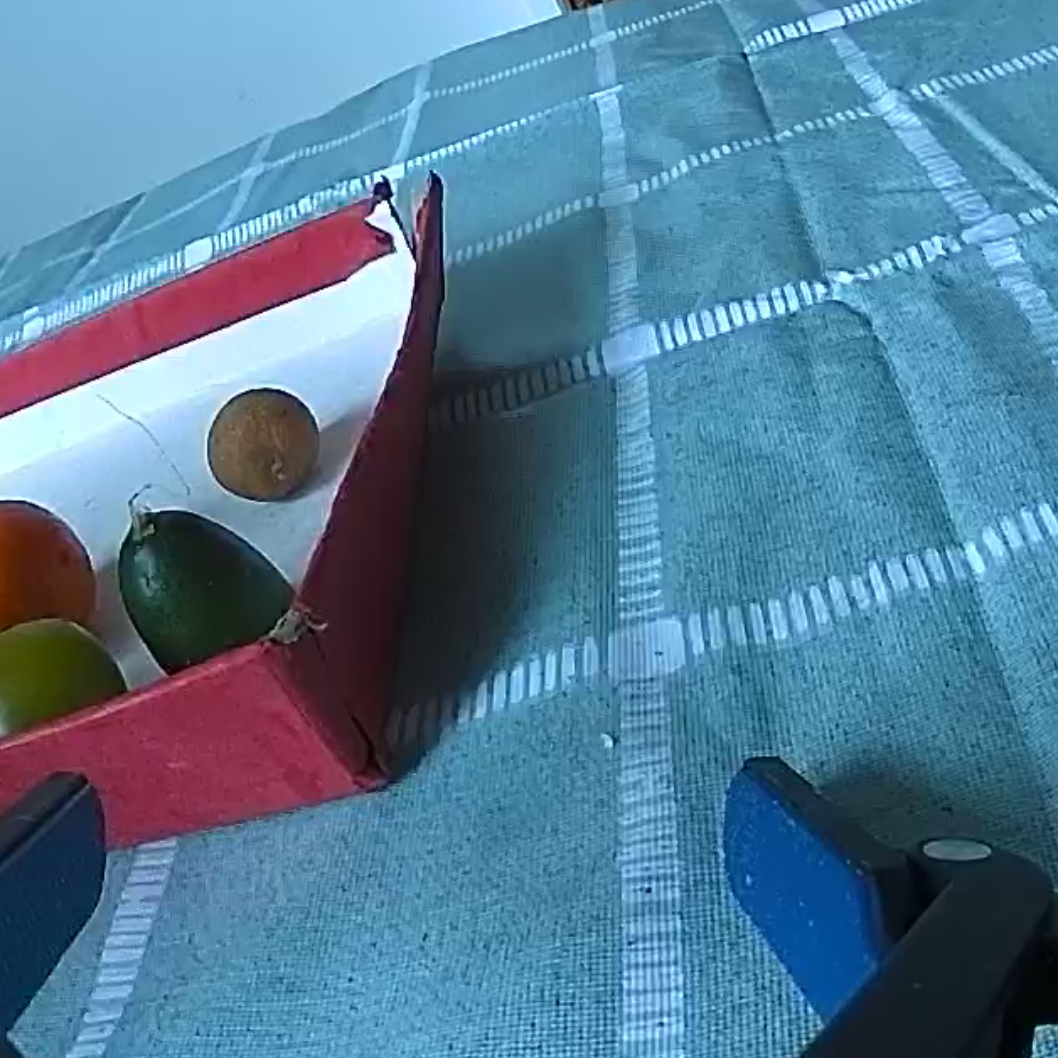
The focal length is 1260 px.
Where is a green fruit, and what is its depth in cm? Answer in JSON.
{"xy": [199, 590], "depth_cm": 23.1}
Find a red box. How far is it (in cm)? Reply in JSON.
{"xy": [265, 726], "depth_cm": 19.7}
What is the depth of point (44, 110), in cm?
87.5
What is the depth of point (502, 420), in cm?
29.0
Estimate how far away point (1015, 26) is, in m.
0.358
